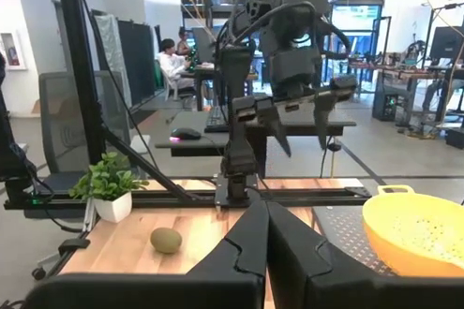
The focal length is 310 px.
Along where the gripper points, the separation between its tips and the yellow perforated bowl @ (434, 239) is 10.1 in.
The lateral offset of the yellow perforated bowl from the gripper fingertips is 9.9 in to the right.
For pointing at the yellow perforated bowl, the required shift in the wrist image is down.
